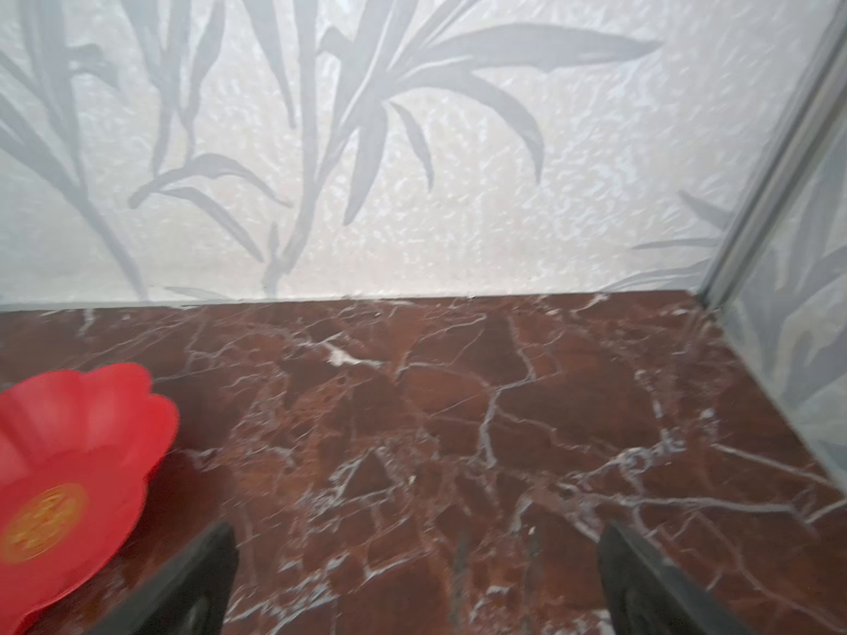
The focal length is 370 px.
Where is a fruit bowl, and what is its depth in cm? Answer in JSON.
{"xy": [26, 481], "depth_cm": 34.4}
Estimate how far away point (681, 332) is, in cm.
41.6
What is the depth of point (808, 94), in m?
0.345
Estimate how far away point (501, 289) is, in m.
0.514
